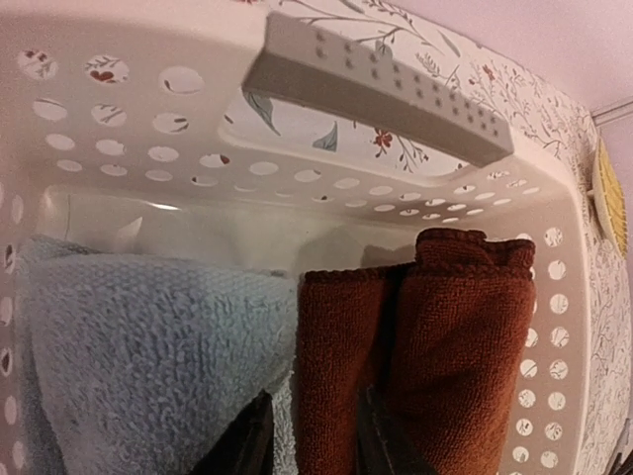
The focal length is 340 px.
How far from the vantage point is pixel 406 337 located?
11.4cm

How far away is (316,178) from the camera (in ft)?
0.353

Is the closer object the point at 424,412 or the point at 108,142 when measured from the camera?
the point at 108,142

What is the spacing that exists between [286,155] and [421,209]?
75 millimetres

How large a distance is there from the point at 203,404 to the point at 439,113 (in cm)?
9.2

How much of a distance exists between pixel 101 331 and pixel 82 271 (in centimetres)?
1.6

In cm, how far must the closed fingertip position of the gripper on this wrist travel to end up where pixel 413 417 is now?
3.9

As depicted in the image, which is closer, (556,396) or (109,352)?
(109,352)

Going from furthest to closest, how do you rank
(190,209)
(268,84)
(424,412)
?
(190,209) → (424,412) → (268,84)

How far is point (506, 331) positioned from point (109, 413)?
120 mm

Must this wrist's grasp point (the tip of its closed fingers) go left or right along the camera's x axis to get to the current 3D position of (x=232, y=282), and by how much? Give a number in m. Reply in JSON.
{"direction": "left", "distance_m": 0.022}

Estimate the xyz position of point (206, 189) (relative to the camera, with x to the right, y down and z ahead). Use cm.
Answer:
(-3.7, -1.5, 11.1)

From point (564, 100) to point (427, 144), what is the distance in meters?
0.525

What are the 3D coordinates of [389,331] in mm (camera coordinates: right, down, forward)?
(30, 39, 127)

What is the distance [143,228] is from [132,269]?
0.042 meters

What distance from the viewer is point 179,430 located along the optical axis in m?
0.071

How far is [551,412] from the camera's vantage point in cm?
11.0

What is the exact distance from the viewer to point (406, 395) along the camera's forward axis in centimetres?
10.9

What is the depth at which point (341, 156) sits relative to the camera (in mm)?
98

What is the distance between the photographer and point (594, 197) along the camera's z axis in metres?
0.357

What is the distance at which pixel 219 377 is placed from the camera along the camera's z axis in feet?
0.263

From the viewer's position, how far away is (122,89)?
0.056 metres

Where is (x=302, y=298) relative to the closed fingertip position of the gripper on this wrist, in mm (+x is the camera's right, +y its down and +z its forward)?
(-5, -27, 33)

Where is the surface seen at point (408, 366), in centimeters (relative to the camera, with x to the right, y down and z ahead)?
(3.4, 4.8, 11.1)

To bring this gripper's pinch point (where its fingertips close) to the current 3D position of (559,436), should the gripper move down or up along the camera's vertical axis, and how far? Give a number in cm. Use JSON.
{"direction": "down", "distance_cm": 3.9}

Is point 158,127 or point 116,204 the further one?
point 116,204

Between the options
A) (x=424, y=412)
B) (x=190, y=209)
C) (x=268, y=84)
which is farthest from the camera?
(x=190, y=209)
